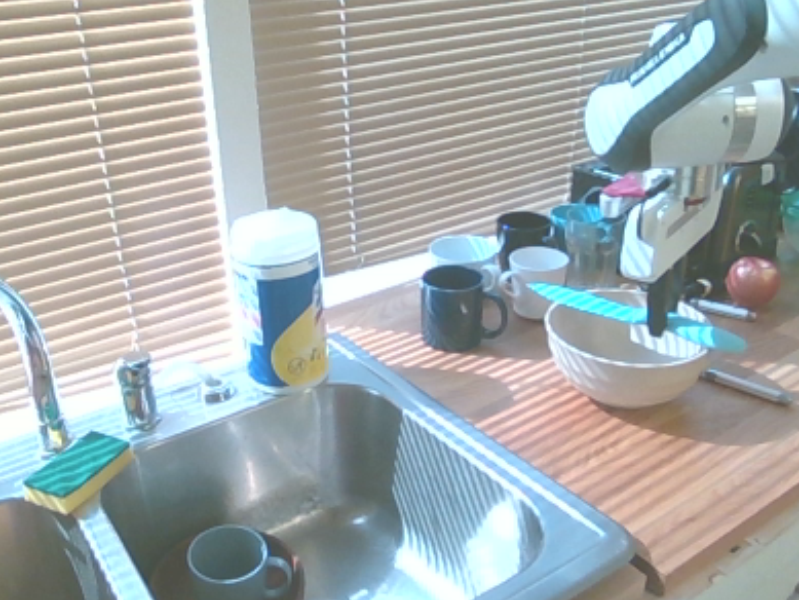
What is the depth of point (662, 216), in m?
0.812
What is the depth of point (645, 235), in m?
0.812
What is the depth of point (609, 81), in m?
0.725
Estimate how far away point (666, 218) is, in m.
0.820
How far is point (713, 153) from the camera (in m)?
0.725
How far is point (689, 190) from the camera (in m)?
0.828
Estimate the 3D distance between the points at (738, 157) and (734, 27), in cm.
20.7
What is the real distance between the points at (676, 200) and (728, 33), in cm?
30.4
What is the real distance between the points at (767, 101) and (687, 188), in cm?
13.8
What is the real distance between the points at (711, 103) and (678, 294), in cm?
28.7
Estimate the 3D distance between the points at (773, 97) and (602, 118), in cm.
14.5
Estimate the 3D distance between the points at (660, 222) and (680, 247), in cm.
8.2
